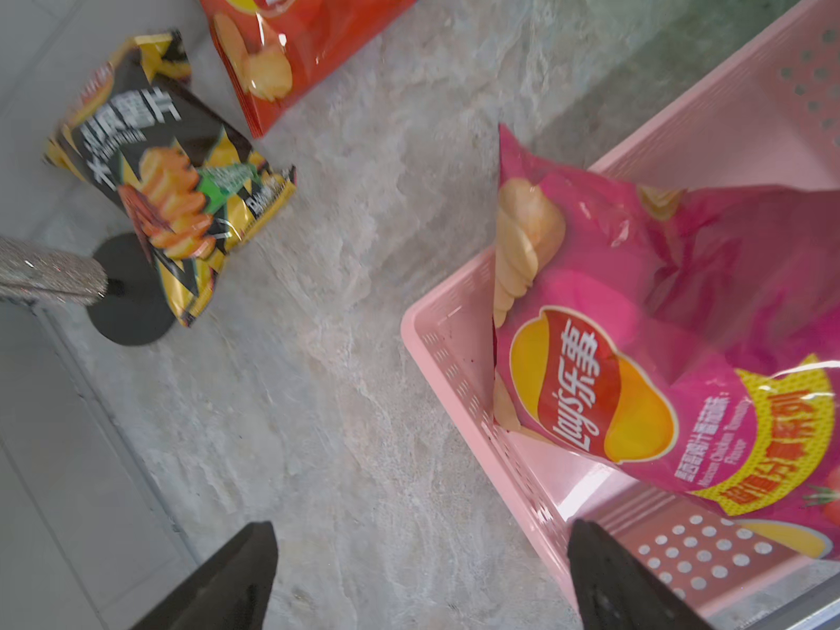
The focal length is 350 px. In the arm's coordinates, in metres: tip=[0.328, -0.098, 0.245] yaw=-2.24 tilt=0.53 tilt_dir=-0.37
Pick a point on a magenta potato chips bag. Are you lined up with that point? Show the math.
Magenta potato chips bag: pixel (700, 357)
Going straight down, the gripper lands at: (463, 416)
Gap right in the image ≈ 0.103 m
Gap up in the image ≈ 0.041 m
Image right, in the arm's axes = (cos(yaw), sin(yaw)) = (cos(-2.24), sin(-2.24)) = (-0.620, -0.784)
Image up, in the arm's axes = (-sin(yaw), cos(yaw)) = (0.784, -0.620)
Move = gap right · image right + gap up · image up = 0.103 · (-0.620, -0.784) + 0.041 · (0.784, -0.620) = (-0.032, -0.106) m
Target = tip + move = (0.328, -0.098) + (-0.032, -0.106) = (0.296, -0.204) m
Distance to move = √((-0.032)² + (-0.106)²) = 0.111 m
Lined up (within 0.02 m)? 0.111 ≥ 0.02, so no
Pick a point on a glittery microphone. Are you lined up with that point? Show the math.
Glittery microphone: pixel (13, 268)
Going straight down, the gripper lands at: (463, 416)
Gap right in the image ≈ -0.304 m
Gap up in the image ≈ 0.097 m
Image right, in the arm's axes = (cos(yaw), sin(yaw)) = (cos(-2.24), sin(-2.24)) = (-0.620, -0.784)
Image up, in the arm's axes = (-sin(yaw), cos(yaw)) = (0.784, -0.620)
Move = gap right · image right + gap up · image up = -0.304 · (-0.620, -0.784) + 0.097 · (0.784, -0.620) = (0.265, 0.178) m
Target = tip + move = (0.328, -0.098) + (0.265, 0.178) = (0.593, 0.080) m
Distance to move = √(0.265² + 0.178²) = 0.319 m
Lined up (within 0.02 m)? 0.319 ≥ 0.02, so no
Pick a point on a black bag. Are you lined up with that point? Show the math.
Black bag: pixel (160, 174)
Going straight down, the gripper lands at: (463, 416)
Gap right in the image ≈ -0.238 m
Gap up in the image ≈ 0.174 m
Image right, in the arm's axes = (cos(yaw), sin(yaw)) = (cos(-2.24), sin(-2.24)) = (-0.620, -0.784)
Image up, in the arm's axes = (-sin(yaw), cos(yaw)) = (0.784, -0.620)
Move = gap right · image right + gap up · image up = -0.238 · (-0.620, -0.784) + 0.174 · (0.784, -0.620) = (0.284, 0.079) m
Target = tip + move = (0.328, -0.098) + (0.284, 0.079) = (0.612, -0.019) m
Distance to move = √(0.284² + 0.079²) = 0.295 m
Lined up (within 0.02 m)? 0.295 ≥ 0.02, so no
